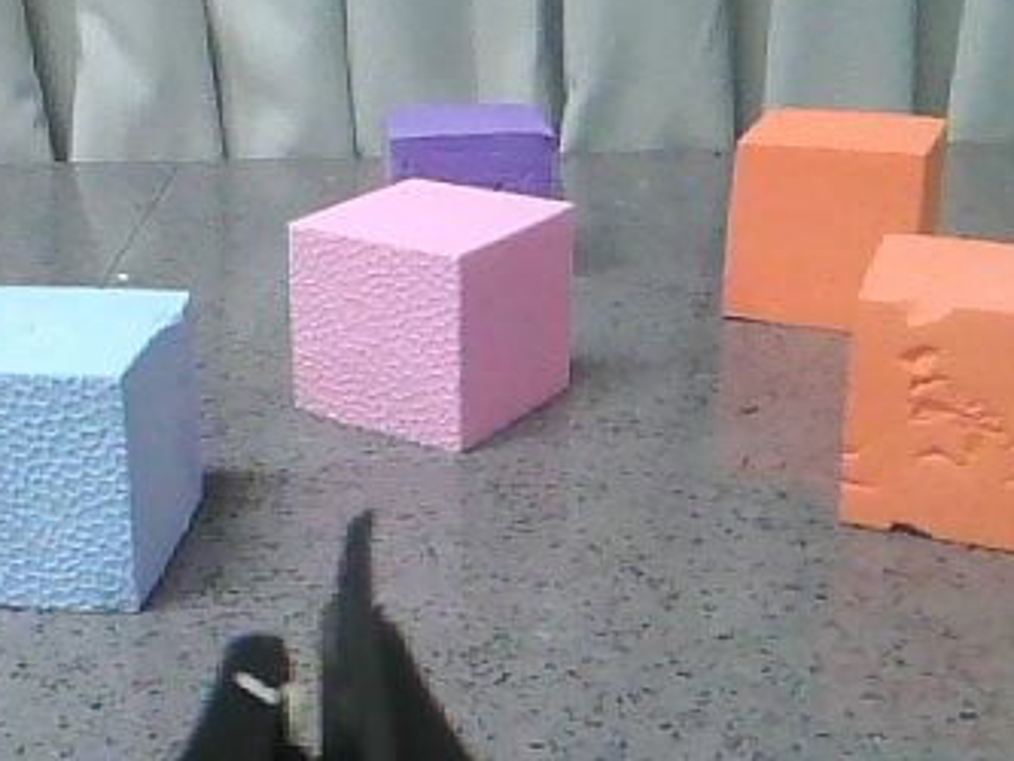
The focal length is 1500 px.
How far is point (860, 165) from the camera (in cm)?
48.2
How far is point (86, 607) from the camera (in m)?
0.348
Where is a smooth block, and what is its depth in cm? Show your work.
Location: (430, 287)
Edges: (290, 315), (570, 315)
Size in the image = 570 - 290 = 280 px
Real size ~ 8.4 cm
Distance from the camera = focal length * real size / size in the image = 1500 * 8.4 / 280 = 45.0 cm
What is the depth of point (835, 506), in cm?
38.3
